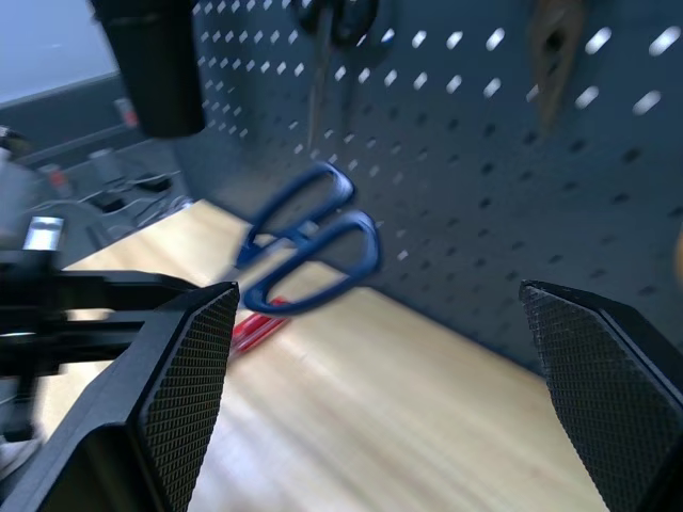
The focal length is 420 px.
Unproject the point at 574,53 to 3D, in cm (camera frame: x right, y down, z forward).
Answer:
(10.5, -8.9, 18.3)

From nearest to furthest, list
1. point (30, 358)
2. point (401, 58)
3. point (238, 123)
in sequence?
point (30, 358)
point (401, 58)
point (238, 123)

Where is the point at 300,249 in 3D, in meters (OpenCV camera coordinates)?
(-0.017, -0.003, 0.198)

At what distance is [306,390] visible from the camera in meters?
0.327

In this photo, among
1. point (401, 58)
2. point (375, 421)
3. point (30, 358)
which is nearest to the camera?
point (30, 358)

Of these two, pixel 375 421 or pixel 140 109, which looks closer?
pixel 375 421

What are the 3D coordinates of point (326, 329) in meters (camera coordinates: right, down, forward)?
(-0.009, 0.065, 0.377)

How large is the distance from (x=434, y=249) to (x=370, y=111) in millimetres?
110

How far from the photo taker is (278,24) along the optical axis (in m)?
0.318

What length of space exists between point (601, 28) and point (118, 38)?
1.033 feet

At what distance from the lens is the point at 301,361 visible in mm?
352

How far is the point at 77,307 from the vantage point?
203 millimetres

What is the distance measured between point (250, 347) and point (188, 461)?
1.015 feet

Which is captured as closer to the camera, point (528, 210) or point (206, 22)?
point (528, 210)

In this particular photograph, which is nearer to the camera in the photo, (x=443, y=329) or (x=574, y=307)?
(x=574, y=307)

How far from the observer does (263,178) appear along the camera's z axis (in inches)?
18.00

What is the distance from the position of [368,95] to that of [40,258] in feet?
0.705

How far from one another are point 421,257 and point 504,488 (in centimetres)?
16.4

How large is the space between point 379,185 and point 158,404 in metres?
0.279

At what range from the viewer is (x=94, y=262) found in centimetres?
52.6

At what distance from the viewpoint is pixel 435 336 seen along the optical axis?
34.8 centimetres

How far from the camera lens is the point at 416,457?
27.2cm

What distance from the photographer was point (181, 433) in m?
0.071
